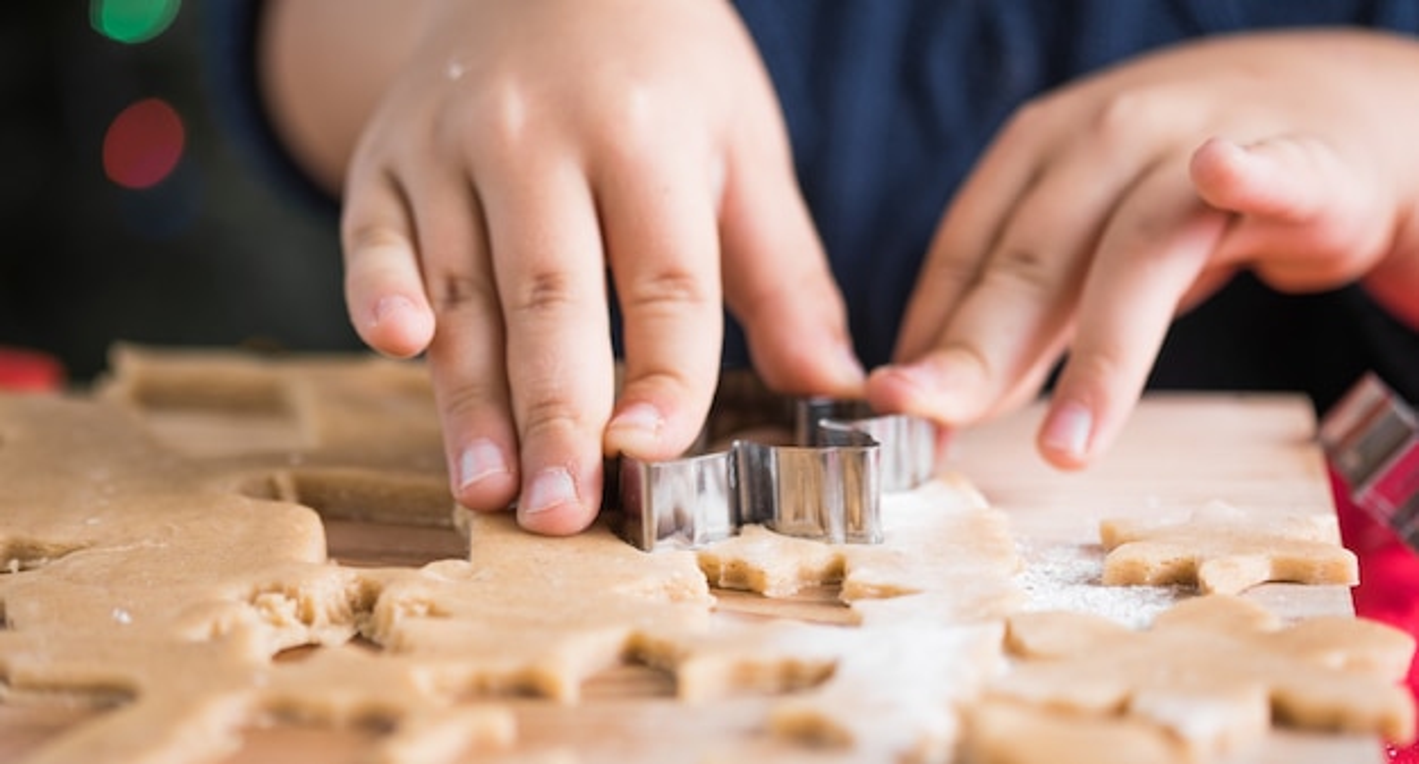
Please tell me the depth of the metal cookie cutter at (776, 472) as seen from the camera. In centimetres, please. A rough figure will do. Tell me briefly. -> Approximately 39cm.
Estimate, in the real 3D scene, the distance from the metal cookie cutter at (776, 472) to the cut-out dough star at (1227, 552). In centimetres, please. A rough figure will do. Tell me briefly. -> roughly 7cm
